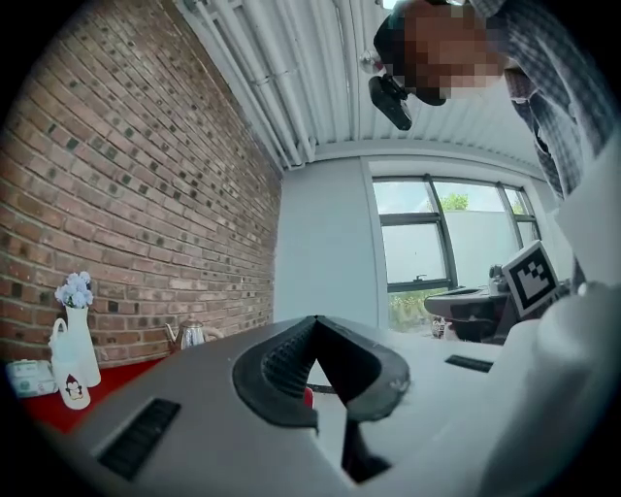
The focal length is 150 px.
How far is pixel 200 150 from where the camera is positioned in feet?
2.051

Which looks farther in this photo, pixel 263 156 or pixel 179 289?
pixel 263 156

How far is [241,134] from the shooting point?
0.953 m

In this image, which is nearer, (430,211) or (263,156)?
(263,156)

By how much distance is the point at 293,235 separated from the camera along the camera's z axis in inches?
62.95

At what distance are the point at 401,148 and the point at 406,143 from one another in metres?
0.141

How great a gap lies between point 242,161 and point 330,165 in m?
1.139

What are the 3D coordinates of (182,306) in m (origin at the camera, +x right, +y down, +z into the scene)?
(-0.633, 0.286, 0.543)

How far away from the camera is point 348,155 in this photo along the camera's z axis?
5.441 ft

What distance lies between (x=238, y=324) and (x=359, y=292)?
3.466 feet

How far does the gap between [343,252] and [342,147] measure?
1353 mm

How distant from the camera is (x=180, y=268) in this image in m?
0.559

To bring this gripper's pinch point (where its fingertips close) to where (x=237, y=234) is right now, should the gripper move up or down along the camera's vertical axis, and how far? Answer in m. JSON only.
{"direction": "up", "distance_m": 0.147}

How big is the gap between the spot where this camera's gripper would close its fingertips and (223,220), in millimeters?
982

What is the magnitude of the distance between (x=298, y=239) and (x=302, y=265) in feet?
0.954

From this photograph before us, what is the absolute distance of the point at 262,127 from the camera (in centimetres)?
116.4

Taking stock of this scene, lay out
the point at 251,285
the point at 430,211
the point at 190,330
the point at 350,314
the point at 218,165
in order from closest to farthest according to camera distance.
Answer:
the point at 190,330 → the point at 218,165 → the point at 251,285 → the point at 350,314 → the point at 430,211

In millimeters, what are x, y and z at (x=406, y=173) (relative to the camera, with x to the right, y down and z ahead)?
(1296, -1042, 1729)

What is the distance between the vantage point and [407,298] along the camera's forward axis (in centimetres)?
143.8

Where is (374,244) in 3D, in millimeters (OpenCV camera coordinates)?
(599, -33, 1389)

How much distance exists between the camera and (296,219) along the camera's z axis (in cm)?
163.8

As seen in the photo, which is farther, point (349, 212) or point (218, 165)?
point (349, 212)

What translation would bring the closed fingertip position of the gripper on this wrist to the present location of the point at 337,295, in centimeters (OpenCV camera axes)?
(21.6, 40.6, 123.5)

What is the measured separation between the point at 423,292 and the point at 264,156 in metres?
2.295

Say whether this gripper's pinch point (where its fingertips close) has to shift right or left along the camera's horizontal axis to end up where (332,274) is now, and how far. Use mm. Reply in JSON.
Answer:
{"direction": "right", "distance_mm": 175}

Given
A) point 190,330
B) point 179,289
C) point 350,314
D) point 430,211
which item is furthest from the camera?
point 430,211

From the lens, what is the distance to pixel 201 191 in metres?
0.675
